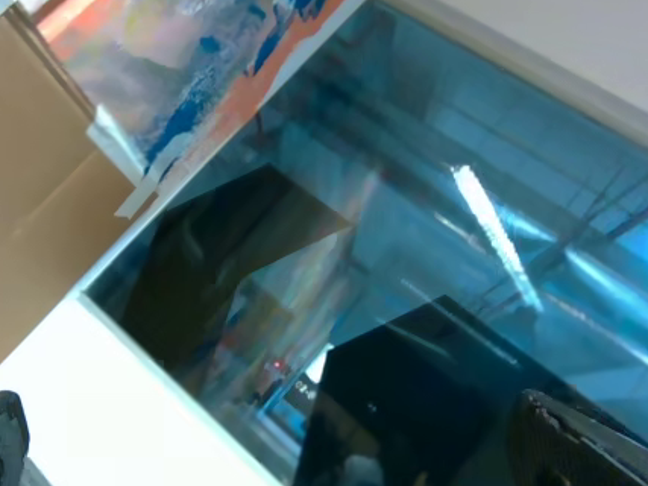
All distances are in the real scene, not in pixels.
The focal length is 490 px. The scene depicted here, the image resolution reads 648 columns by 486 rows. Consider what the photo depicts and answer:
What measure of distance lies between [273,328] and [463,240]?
15.28 inches

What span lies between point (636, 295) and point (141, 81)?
91.3 cm

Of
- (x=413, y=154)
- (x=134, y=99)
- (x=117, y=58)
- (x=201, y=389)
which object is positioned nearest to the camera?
(x=117, y=58)

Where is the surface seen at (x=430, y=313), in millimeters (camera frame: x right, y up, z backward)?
(184, -125, -900)

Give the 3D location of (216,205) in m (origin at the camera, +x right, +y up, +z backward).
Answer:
(-0.213, 0.073, -0.951)

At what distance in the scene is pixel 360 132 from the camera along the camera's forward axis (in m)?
1.01

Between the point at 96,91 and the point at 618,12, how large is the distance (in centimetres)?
94.5

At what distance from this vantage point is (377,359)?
0.87m

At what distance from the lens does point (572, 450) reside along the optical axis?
77 mm

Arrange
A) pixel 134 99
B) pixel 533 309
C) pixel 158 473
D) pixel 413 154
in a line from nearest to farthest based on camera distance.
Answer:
pixel 134 99
pixel 158 473
pixel 533 309
pixel 413 154

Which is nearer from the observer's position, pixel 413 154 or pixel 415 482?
pixel 415 482

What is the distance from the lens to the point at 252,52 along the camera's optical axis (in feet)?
2.86

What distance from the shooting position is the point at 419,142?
3.332ft

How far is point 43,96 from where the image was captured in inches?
21.77

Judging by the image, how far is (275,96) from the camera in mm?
1035

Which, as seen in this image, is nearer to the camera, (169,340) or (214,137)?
(169,340)

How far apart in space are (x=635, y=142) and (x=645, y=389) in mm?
476

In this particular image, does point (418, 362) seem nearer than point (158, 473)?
No

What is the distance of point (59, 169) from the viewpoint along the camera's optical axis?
64.4 cm

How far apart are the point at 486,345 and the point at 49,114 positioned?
770 millimetres

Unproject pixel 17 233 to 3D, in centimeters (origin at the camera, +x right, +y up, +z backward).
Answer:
(-43.4, 1.4, -64.9)

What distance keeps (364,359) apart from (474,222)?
33.4 cm

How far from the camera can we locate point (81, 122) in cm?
62.8
